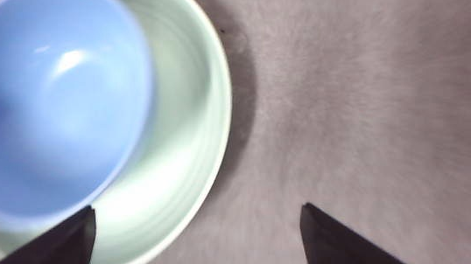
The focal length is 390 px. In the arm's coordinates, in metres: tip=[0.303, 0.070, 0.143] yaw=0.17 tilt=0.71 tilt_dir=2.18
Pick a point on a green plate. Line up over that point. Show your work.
Green plate: at (157, 196)
Spot straight below the gripper: (265, 222)
Gap right in the image ≈ -0.066 m
Gap up in the image ≈ 0.015 m
Image right, in the arm's axes = (cos(yaw), sin(yaw)) = (cos(0.17), sin(0.17)) = (0.986, 0.169)
Image up, in the arm's axes = (-sin(yaw), cos(yaw)) = (-0.169, 0.986)
Move = gap right × image right + gap up × image up = -0.066 × (0.986, 0.169) + 0.015 × (-0.169, 0.986) = (-0.068, 0.004) m
Goal = tip + move = (0.303, 0.070) + (-0.068, 0.004) = (0.235, 0.074) m
Distance to move = √((-0.068)² + 0.004²) = 0.068 m
Lined up to begin with (within 0.02 m)? 0.068 ≥ 0.02, so no
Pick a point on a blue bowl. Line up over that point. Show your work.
Blue bowl: at (44, 100)
Spot straight below the gripper: (265, 222)
Gap right in the image ≈ -0.152 m
Gap up in the image ≈ 0.083 m
Image right, in the arm's axes = (cos(yaw), sin(yaw)) = (cos(0.17), sin(0.17)) = (0.986, 0.169)
Image up, in the arm's axes = (-sin(yaw), cos(yaw)) = (-0.169, 0.986)
Move = gap right × image right + gap up × image up = -0.152 × (0.986, 0.169) + 0.083 × (-0.169, 0.986) = (-0.164, 0.056) m
Goal = tip + move = (0.303, 0.070) + (-0.164, 0.056) = (0.139, 0.126) m
Distance to move = √((-0.164)² + 0.056²) = 0.173 m
Lined up to begin with (within 0.02 m)? 0.173 ≥ 0.02, so no
